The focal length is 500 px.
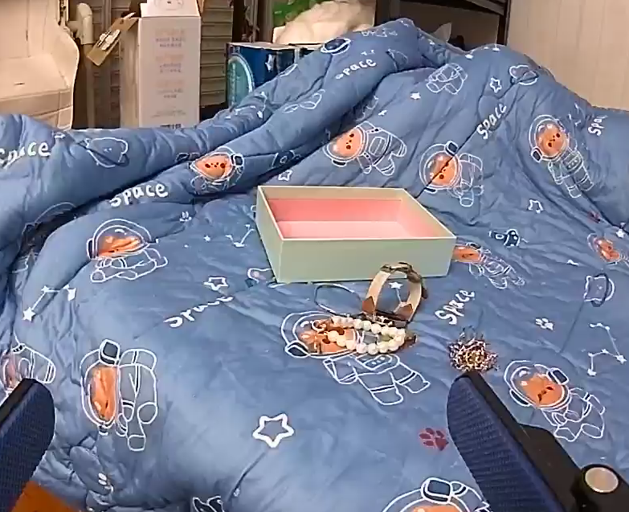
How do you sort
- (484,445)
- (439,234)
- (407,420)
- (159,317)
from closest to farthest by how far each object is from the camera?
(484,445), (407,420), (159,317), (439,234)

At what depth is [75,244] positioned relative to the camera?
18.41 inches

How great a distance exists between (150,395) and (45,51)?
1.41 metres

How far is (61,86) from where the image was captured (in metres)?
1.26

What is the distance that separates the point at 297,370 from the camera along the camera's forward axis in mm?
377

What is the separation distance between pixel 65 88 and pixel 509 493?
1510 mm

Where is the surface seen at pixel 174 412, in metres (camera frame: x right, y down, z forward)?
(-0.098, 0.114, 0.332)

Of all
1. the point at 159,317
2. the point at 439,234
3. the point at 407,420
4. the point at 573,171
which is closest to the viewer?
the point at 407,420

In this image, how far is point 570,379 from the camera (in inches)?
16.21

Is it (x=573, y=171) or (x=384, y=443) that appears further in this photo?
(x=573, y=171)

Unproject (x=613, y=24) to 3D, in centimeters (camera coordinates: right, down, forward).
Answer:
(98.7, -71.5, 124.3)

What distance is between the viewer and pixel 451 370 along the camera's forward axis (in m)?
0.41

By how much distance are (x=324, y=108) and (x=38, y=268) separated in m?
0.46

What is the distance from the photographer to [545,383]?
0.40 metres

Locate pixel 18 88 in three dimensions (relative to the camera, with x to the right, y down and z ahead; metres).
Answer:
(-0.841, -0.485, 1.174)

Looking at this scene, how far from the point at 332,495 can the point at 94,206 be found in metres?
0.43

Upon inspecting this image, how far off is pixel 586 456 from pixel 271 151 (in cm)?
54.1

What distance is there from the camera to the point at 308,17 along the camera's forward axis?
41.23 inches

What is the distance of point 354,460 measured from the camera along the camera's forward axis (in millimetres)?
303

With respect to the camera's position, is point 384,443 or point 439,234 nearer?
point 384,443

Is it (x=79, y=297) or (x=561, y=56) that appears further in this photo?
(x=561, y=56)

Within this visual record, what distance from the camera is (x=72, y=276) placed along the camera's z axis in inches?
17.75

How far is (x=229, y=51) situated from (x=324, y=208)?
490 millimetres
